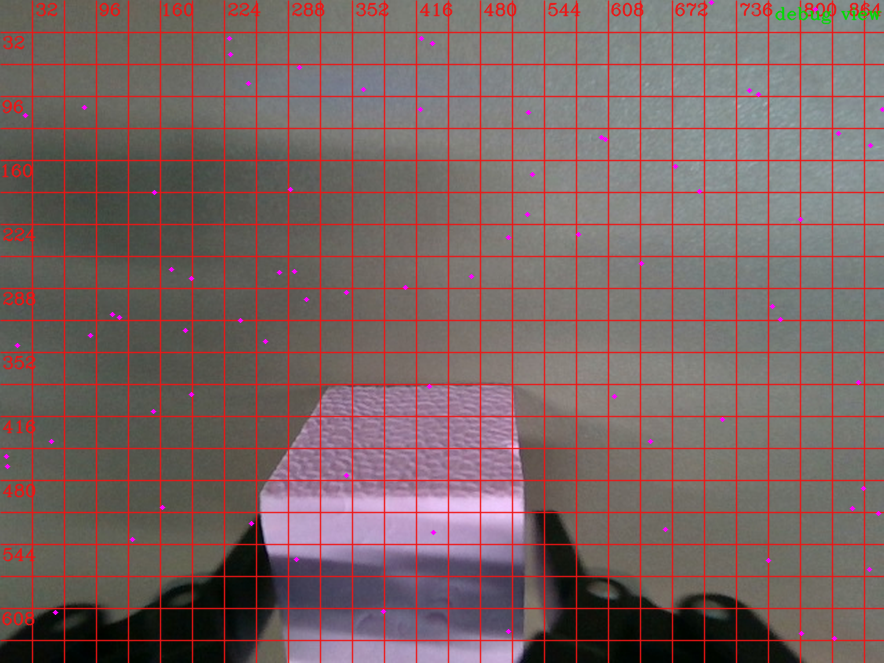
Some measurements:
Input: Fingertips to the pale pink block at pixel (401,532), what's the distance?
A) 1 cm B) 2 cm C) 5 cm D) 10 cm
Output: C
